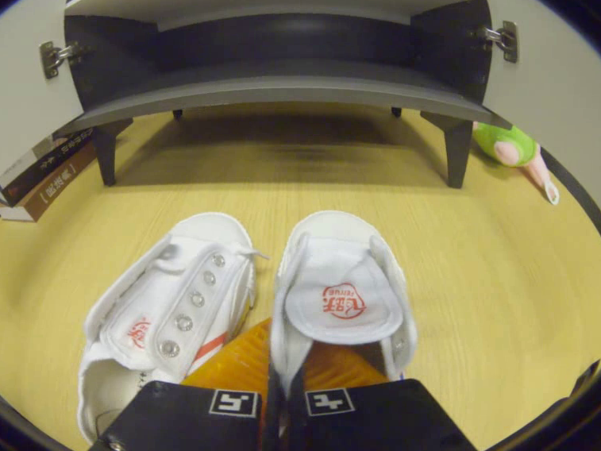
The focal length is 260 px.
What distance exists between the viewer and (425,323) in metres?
0.163

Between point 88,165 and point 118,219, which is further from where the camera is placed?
point 88,165

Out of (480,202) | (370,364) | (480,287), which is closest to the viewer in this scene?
(370,364)

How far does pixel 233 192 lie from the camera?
0.264m

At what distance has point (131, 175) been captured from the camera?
0.288 meters

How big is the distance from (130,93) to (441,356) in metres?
0.449

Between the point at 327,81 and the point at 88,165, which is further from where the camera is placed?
the point at 88,165

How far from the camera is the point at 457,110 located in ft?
0.616

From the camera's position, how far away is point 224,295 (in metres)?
0.138

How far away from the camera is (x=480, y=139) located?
347mm

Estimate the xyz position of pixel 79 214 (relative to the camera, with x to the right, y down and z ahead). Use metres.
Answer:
(-0.277, -0.015, 0.232)

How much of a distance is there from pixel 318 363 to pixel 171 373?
70mm

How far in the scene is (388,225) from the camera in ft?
0.777

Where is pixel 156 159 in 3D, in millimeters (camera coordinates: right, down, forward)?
(-210, -111, 318)

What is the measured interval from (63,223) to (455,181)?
1.677 ft

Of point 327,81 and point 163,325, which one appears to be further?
point 327,81

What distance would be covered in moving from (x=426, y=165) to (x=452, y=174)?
5.1 centimetres

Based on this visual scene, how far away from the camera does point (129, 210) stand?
0.238 metres

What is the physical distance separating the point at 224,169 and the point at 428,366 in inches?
12.24

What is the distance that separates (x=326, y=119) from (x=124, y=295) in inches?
16.76

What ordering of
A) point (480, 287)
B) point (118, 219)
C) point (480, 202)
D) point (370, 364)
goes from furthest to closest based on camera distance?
point (480, 202)
point (118, 219)
point (480, 287)
point (370, 364)

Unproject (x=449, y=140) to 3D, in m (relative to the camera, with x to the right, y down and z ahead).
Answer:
(0.186, -0.116, 0.256)

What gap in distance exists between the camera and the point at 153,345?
3.67 inches
